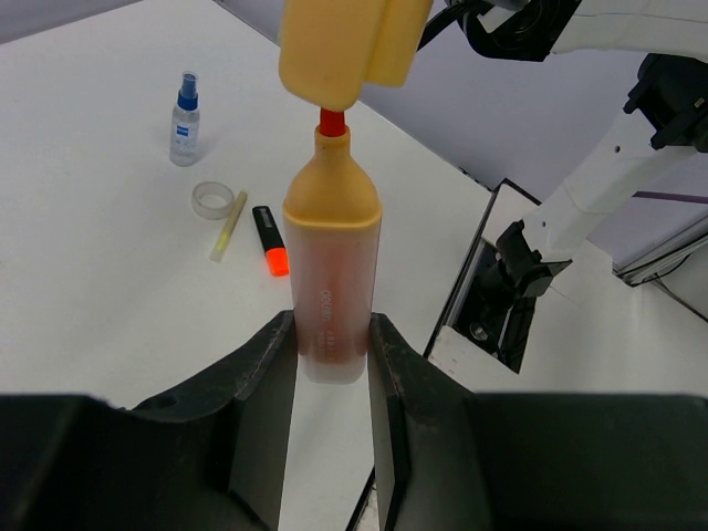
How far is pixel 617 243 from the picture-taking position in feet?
2.719

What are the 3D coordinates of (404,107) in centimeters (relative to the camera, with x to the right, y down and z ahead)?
(10.7, -32.3, 84.7)

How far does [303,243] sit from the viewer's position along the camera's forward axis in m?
0.104

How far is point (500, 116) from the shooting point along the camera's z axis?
0.780 metres

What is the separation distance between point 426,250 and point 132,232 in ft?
1.340

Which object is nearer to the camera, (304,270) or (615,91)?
(304,270)

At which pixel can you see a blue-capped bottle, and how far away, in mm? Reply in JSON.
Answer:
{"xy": [186, 105], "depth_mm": 509}

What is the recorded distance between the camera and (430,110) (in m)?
0.828

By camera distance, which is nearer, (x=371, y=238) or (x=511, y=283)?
(x=371, y=238)

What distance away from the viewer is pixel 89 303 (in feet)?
1.449

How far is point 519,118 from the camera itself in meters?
0.768

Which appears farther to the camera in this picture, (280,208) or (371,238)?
(280,208)

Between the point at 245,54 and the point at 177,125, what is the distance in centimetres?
31.6

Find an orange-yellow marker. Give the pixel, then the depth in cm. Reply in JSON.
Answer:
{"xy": [330, 254], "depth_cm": 10.5}

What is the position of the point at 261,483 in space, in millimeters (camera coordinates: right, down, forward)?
(-18, 44, 90)

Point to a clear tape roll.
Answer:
(217, 200)

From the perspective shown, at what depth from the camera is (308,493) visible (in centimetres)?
42.5

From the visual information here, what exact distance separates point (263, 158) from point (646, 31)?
489mm

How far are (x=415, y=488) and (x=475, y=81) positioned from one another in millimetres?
817

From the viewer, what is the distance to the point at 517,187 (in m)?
0.854
